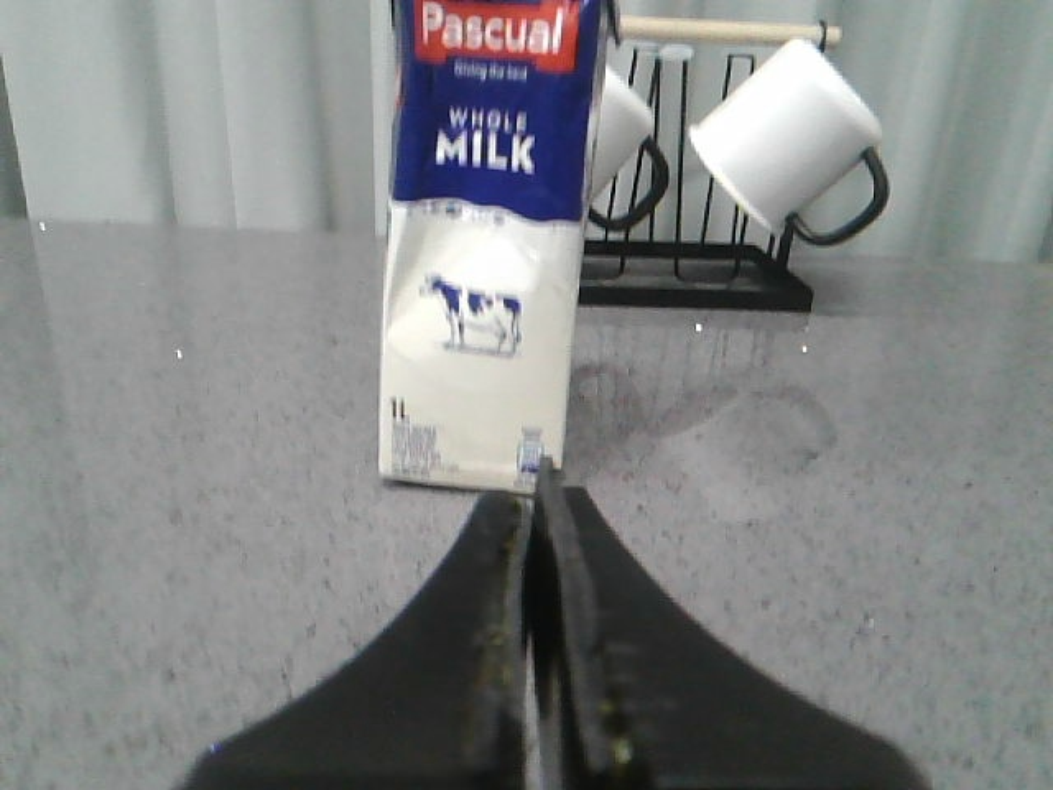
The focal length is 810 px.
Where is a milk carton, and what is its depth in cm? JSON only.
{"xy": [482, 264], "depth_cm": 29.3}
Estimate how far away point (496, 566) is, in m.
0.088
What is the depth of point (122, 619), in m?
0.254
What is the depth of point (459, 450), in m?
0.320
